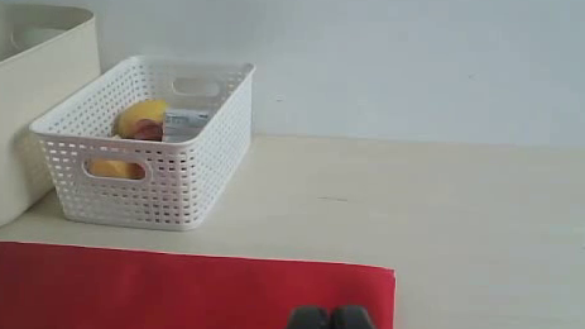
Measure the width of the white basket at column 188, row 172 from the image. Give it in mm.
213 mm
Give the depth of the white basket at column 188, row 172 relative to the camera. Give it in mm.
517 mm
